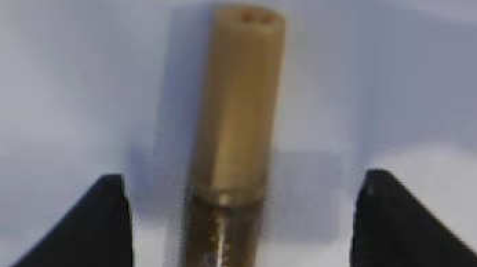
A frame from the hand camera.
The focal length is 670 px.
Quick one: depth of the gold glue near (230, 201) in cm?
11.5
